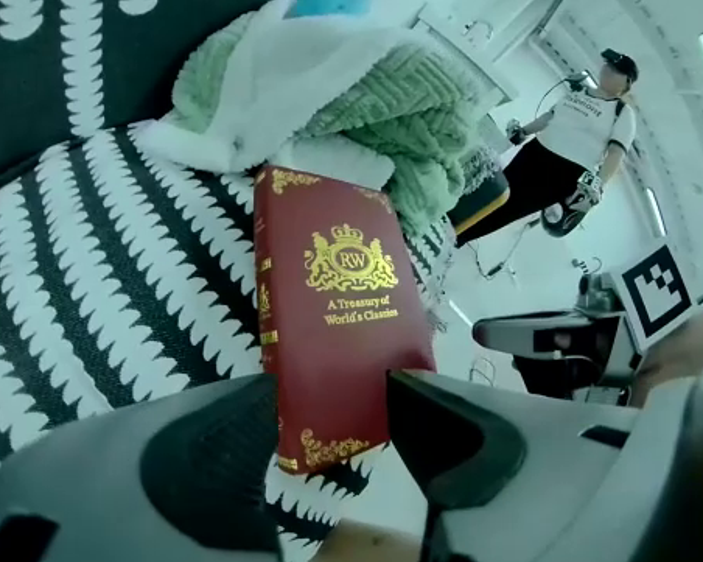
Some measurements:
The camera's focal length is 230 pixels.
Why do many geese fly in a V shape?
Flying in a V helps them save energy by using the rising air from the bird ahead.
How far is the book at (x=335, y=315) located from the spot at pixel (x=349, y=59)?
Taking depth into account, the book at (x=335, y=315) and the spot at pixel (x=349, y=59) are 28.0 cm apart.
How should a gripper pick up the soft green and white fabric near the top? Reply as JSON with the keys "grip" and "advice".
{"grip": "pinch a fold", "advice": "Close the jaws on a bunched fold and lift slowly so it does not snag."}
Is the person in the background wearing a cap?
Yes, a dark cap.
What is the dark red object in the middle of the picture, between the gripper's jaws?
A book
